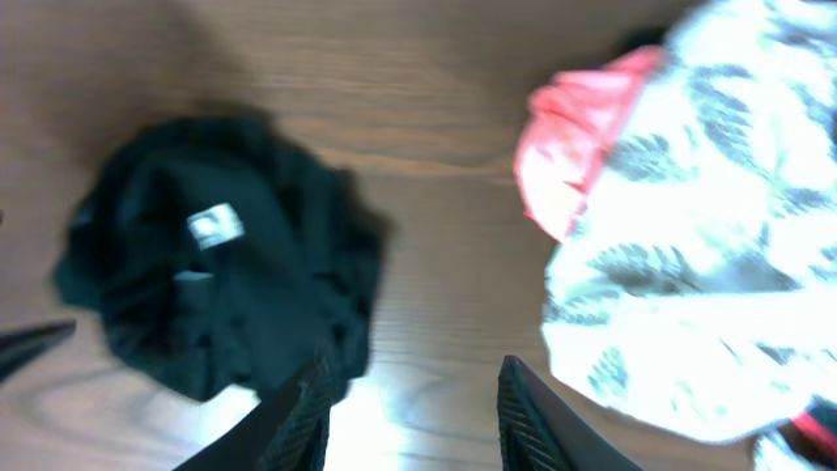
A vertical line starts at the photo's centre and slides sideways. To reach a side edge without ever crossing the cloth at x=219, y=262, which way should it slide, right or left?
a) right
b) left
a)
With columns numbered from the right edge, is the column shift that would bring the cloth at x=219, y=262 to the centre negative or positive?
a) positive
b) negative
b)
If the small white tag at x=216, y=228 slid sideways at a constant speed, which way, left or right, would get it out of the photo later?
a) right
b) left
a)
